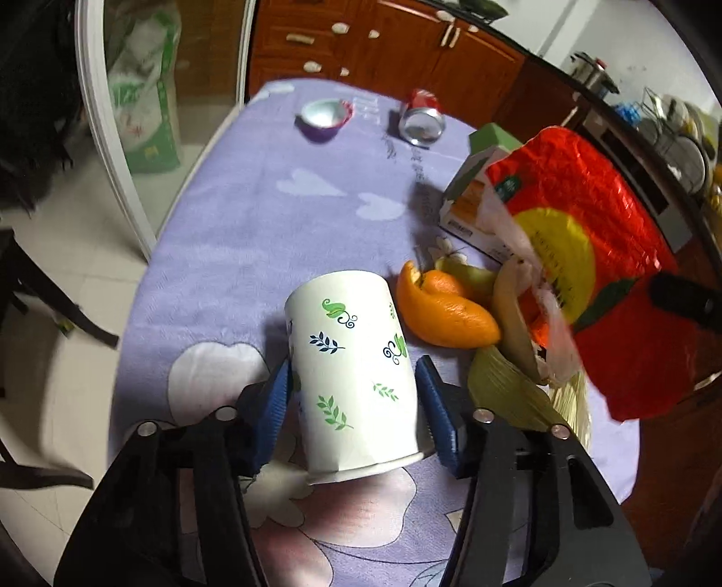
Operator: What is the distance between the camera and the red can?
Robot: about 27.2 cm
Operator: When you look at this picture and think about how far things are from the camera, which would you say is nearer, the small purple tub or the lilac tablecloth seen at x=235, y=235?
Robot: the lilac tablecloth
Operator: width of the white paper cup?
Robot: about 4.8 cm
